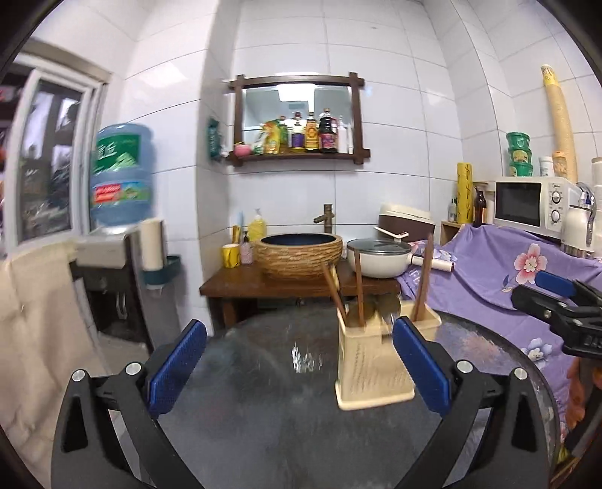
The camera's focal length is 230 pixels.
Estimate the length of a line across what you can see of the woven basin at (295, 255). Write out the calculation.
True size ≈ 35.8 cm
Opposite edges: (253, 255), (340, 255)
Apparent size = 340 - 253 = 87 px
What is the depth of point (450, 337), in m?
0.456
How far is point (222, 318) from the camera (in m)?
1.028
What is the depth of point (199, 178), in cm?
85.8
